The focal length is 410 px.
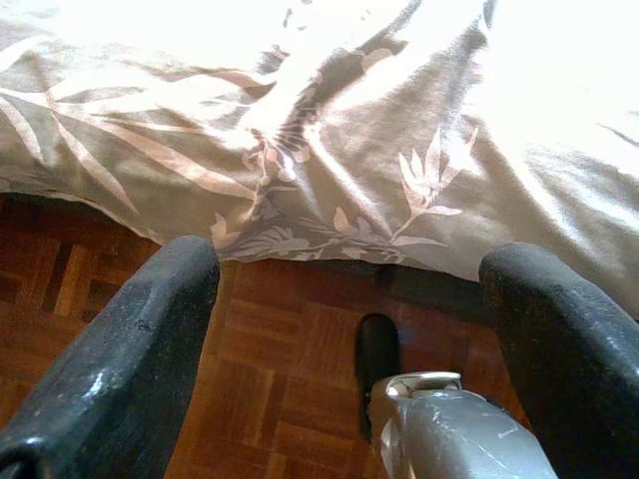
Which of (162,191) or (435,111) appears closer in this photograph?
(435,111)

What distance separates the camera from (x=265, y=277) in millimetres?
712

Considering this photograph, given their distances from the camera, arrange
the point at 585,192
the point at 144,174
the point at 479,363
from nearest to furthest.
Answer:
1. the point at 585,192
2. the point at 144,174
3. the point at 479,363

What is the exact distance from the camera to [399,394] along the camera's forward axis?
40.1cm

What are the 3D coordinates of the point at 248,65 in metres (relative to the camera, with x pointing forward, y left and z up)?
(0.275, 0.048, 0.119)

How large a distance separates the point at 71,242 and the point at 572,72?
792mm

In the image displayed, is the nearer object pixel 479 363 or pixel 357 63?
pixel 357 63

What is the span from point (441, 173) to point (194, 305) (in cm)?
22.2

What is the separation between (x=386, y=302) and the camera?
0.701 metres

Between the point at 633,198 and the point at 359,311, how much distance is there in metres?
0.493

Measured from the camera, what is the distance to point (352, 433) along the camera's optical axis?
68.8cm

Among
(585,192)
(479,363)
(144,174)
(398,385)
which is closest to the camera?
(585,192)

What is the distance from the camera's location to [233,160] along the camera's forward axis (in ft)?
0.927

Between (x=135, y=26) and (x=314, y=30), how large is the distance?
128mm

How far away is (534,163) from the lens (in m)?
0.256

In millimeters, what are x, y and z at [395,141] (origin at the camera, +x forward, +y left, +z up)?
(265, -51, 65)

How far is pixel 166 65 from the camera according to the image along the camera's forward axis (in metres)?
0.280

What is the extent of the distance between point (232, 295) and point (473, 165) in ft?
1.755

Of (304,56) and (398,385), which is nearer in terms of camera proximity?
(304,56)

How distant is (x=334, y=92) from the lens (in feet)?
0.872

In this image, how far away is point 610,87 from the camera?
0.258 meters

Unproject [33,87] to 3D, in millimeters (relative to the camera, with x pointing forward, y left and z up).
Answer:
(291, 207, 110)

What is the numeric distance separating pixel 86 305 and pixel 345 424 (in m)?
0.507
